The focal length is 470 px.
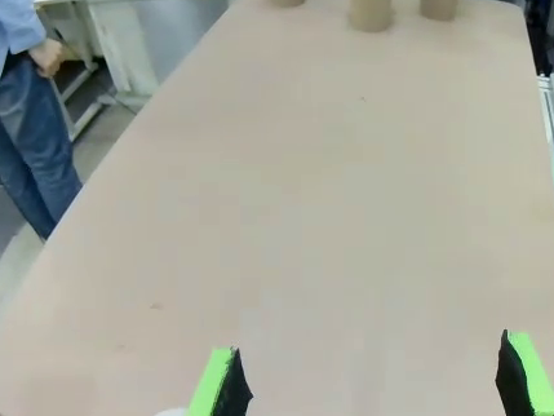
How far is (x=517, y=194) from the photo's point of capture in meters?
0.508

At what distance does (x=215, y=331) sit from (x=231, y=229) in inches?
4.96

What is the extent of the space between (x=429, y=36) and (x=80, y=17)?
8.017ft

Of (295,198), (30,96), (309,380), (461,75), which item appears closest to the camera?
(309,380)

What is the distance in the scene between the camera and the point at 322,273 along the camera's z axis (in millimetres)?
470

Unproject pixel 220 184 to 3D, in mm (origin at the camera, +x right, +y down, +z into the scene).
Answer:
(-70, -29, 572)

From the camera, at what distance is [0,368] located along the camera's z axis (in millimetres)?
427

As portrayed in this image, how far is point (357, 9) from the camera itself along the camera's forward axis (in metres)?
0.779

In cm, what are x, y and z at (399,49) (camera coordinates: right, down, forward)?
(20.4, -27.0, 74.6)

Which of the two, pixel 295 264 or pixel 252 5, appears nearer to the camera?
pixel 295 264

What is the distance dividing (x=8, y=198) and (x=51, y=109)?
110.3cm

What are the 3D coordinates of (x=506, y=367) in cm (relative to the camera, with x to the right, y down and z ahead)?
(6.6, 4.7, 11.9)

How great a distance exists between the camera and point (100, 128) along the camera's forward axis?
7.640 ft

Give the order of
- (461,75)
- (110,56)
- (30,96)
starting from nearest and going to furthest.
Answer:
(461,75) < (30,96) < (110,56)

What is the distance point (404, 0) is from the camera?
885 millimetres

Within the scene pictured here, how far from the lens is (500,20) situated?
813 mm

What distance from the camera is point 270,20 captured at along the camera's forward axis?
86.2 centimetres

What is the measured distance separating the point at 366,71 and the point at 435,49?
0.475 feet

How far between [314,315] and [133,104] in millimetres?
2243

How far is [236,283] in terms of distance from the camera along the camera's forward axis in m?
0.472

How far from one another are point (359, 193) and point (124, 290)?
28.5 centimetres

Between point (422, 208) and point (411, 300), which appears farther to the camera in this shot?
point (422, 208)

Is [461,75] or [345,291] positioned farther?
[461,75]
